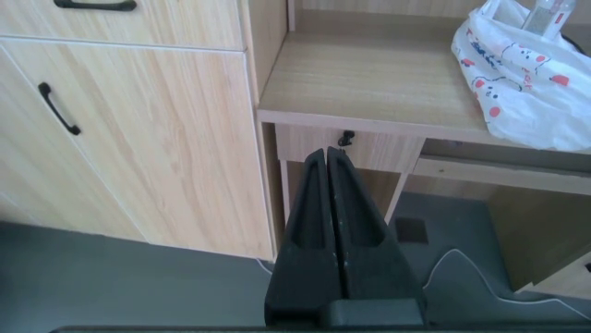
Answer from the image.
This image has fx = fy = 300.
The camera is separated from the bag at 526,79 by 51.7 centimeters.
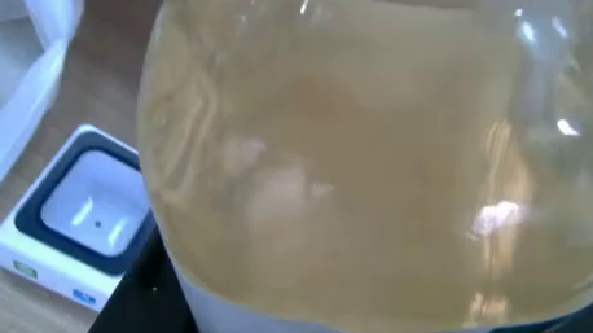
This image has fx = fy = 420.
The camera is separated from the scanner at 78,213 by 28.8 centimeters.
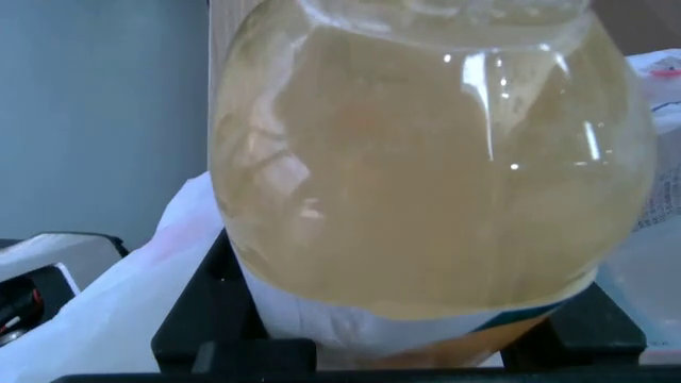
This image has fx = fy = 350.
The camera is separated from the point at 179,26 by 122.9 centimeters.
